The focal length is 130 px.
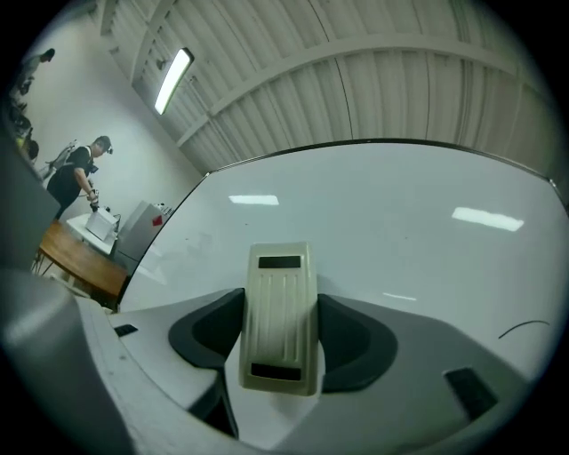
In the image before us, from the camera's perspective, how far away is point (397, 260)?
0.309 ft

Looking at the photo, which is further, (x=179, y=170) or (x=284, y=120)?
(x=179, y=170)

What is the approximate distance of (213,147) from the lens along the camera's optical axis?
1.789 m

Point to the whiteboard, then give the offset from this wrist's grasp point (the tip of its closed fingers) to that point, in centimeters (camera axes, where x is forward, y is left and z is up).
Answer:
[400,222], offset (0.4, -12.2, 5.8)

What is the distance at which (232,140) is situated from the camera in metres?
1.591

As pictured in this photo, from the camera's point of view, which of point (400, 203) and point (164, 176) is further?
point (164, 176)

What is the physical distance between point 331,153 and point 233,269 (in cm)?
25.8

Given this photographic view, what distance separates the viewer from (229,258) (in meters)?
0.173

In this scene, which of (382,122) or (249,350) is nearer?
(249,350)

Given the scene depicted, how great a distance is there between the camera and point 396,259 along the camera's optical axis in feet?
0.312

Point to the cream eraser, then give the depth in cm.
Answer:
(279, 311), 8.3 cm

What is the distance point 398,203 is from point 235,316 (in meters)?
0.186

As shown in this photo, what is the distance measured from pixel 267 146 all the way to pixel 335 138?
2.684ft

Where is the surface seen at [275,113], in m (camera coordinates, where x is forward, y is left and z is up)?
(1.115, 0.105, 1.155)

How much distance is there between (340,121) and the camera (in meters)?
0.954

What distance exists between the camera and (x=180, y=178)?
203.5 centimetres

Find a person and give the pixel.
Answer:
[79,179]

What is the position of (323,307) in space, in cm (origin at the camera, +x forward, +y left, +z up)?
(7.8, -2.4, -5.2)

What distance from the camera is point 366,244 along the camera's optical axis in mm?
114

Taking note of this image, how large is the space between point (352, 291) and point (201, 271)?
0.202 m
